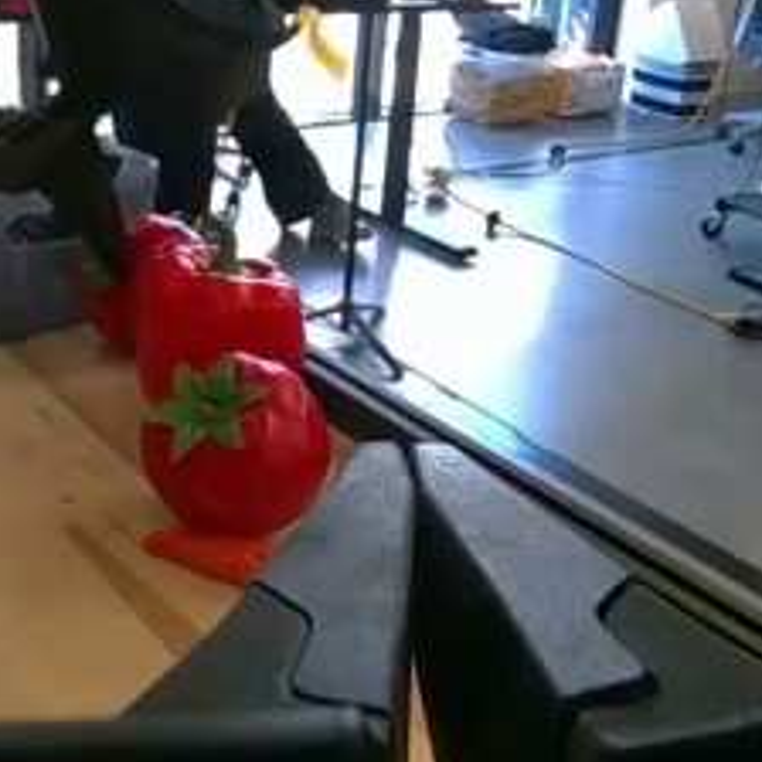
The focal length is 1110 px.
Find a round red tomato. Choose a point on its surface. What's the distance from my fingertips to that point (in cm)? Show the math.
Where the fingertips would meet: at (429, 492), depth ≈ 10.9 cm
Round red tomato: at (236, 440), depth ≈ 38.6 cm
Ahead = object depth - fingertip depth = 38.6 - 10.9 = 27.7 cm
Right of the fingertips ≈ -4.1 cm
Down from the fingertips ≈ 2.9 cm
Distance = √(ahead² + right² + down²) = √(27.7² + (-4.1)² + 2.9²) = 28.2 cm
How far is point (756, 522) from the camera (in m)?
2.090
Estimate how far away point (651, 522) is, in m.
2.068
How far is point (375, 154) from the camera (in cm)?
382.3
